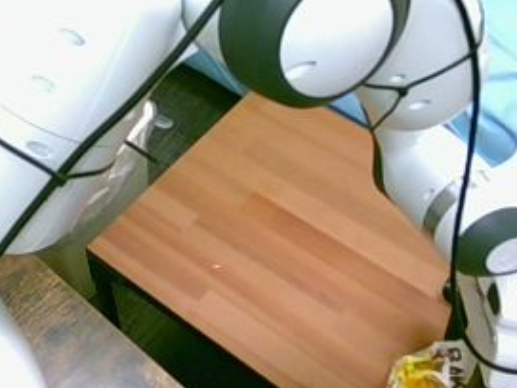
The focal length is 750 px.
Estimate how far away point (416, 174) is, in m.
0.727
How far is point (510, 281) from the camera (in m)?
0.749
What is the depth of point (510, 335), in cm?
73.7
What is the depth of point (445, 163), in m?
0.716
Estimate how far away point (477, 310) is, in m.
0.829
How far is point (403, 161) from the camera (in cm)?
74.1
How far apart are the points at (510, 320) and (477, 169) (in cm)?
15.5
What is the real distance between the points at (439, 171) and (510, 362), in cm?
20.7
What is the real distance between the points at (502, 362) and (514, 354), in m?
0.014
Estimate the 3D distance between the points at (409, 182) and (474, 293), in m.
0.210
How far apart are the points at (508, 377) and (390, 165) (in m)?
0.242
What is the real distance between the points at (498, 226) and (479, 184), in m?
0.043
